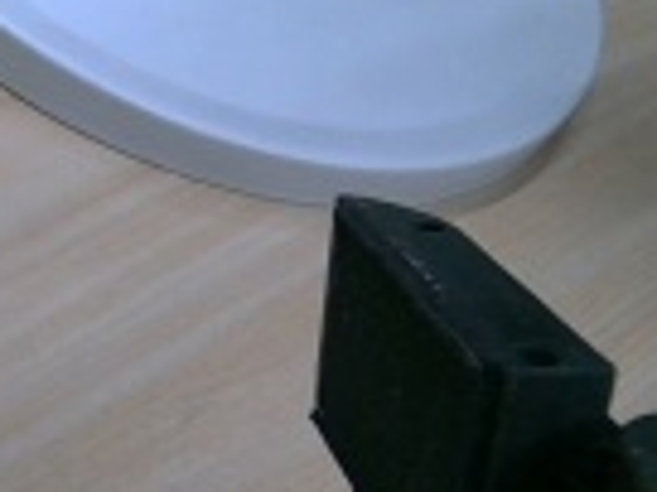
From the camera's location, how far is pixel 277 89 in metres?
0.221

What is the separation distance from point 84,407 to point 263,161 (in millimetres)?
65

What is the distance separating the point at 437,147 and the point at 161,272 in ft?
0.233

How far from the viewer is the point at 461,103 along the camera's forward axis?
0.816 ft

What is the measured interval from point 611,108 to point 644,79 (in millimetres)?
23

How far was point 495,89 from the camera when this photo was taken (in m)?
0.259

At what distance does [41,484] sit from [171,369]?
0.034 m

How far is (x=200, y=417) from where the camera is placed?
17.8 cm

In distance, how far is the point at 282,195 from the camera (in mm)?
216

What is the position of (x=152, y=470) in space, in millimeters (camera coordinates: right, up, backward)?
(-28, -36, -167)

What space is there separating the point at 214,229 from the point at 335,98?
4.3 cm

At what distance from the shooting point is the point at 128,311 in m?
0.184

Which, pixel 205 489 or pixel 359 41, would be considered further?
pixel 359 41

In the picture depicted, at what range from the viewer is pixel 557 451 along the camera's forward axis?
85 mm

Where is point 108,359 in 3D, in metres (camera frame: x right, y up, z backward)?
(-0.037, -0.019, -0.175)

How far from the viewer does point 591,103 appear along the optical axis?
294 mm

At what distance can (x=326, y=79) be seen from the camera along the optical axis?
0.232m

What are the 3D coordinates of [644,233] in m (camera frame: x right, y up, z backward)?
(0.071, 0.002, -0.271)
